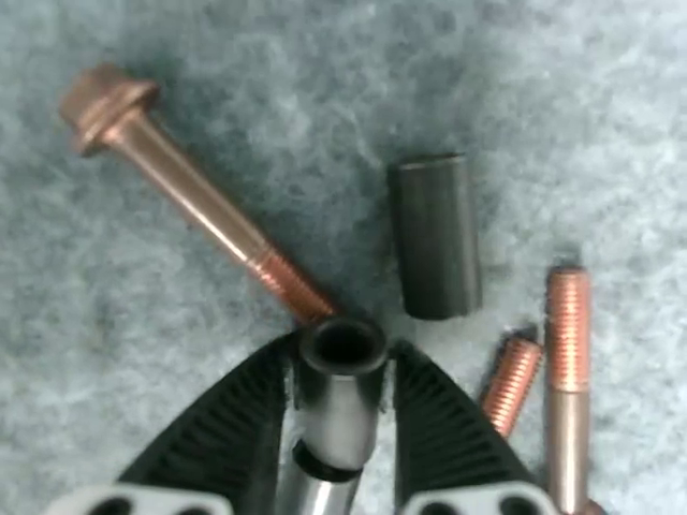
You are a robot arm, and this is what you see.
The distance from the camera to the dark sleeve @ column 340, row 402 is 10 cm.
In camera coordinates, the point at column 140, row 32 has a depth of 10 cm.
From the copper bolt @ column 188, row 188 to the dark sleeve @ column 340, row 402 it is 6 cm.
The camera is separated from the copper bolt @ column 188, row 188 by 10 cm.
